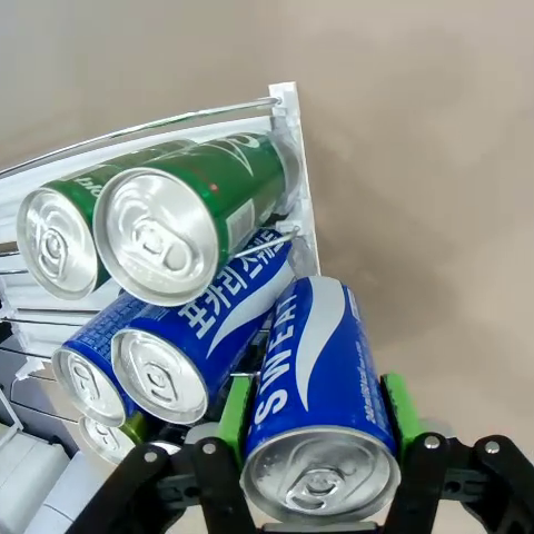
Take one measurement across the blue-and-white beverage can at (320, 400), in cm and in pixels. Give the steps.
True size ≈ 4.4 cm
Opposite edges: (256, 393), (386, 409)
Size in pixels = √((386 − 256)² + (409 − 393)²) = 131 px
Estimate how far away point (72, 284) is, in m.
0.151
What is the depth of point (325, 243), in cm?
27.9
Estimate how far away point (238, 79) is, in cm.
23.8
